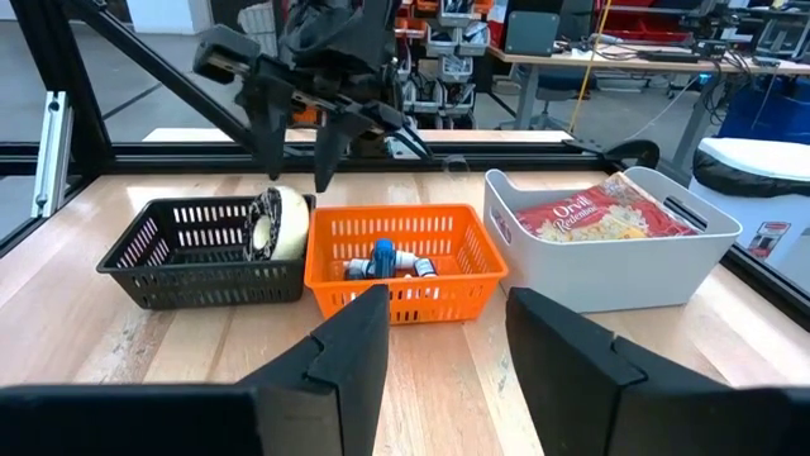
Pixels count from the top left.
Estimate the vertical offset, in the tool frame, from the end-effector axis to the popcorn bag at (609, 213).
down 6.7cm

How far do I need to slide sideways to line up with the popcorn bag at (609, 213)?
right 18.3cm

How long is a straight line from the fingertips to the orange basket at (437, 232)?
29.3cm

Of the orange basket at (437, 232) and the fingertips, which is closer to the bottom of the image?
the fingertips

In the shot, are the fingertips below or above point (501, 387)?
above

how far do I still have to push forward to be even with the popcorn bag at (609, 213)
27.6cm

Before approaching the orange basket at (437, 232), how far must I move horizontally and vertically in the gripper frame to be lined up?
right 1.8cm / down 8.7cm

